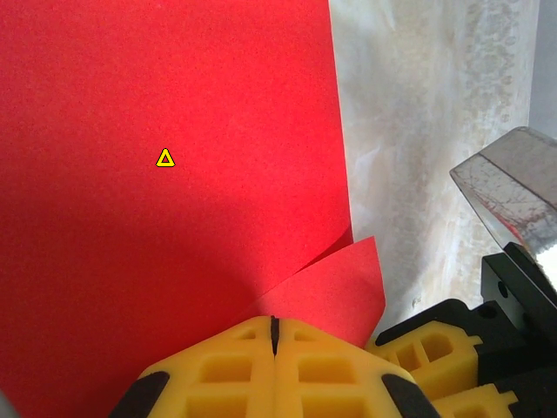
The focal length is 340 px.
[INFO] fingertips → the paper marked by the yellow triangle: 0.056m
